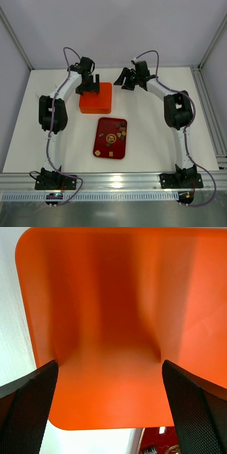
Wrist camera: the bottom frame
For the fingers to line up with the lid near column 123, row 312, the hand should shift 1 cm to the right.
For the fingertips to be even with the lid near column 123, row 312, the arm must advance 2 cm.
